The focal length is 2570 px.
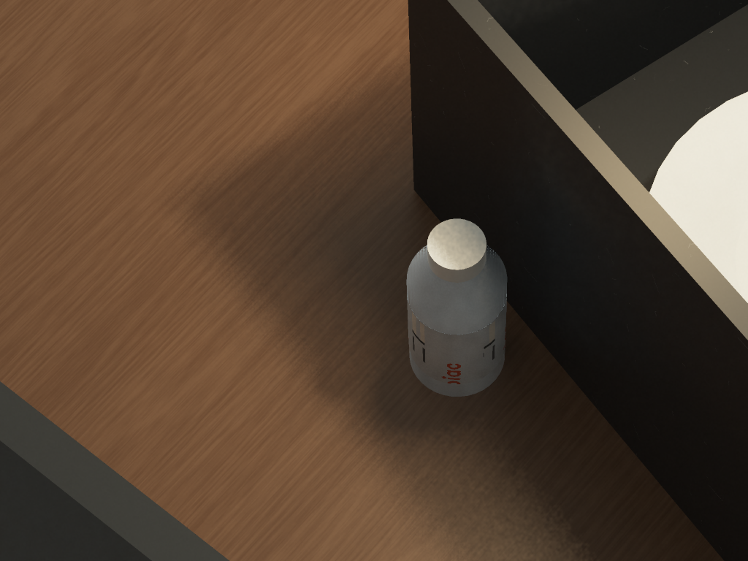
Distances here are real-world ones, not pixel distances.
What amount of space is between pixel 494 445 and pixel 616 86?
9.40 inches

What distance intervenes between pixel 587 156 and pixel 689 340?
0.100 m

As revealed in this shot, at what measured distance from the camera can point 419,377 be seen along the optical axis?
4.567ft

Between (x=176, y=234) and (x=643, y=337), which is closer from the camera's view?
(x=643, y=337)

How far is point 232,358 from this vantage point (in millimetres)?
1406

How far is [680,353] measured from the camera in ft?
4.043

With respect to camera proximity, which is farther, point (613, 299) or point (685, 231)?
point (685, 231)

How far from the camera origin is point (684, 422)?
4.193 feet

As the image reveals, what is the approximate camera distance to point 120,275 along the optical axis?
1.434 metres

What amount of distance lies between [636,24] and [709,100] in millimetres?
70

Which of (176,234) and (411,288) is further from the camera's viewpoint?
(176,234)

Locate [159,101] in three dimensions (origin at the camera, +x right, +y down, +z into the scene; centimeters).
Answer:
(-12.4, -10.3, 149.1)

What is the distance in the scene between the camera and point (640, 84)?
58.36 inches

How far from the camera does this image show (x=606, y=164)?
3.938 feet

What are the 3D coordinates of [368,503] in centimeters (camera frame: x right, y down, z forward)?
(-0.3, 11.8, 136.0)

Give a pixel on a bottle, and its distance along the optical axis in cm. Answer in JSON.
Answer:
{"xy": [456, 310], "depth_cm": 131.5}

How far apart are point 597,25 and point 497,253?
0.159 m

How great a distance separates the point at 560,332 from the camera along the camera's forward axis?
4.488 feet
